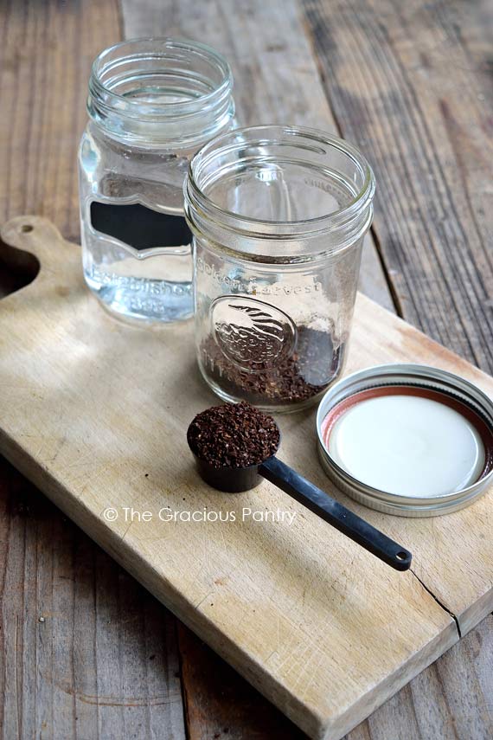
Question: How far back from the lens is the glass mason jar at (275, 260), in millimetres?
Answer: 627

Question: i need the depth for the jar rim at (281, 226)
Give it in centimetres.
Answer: 61.3

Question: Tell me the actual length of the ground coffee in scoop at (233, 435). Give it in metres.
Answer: 0.042

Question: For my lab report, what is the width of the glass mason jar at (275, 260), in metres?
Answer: 0.079

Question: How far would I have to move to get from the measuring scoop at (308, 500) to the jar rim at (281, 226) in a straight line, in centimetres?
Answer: 12.2

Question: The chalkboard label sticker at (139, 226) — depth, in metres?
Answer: 0.711

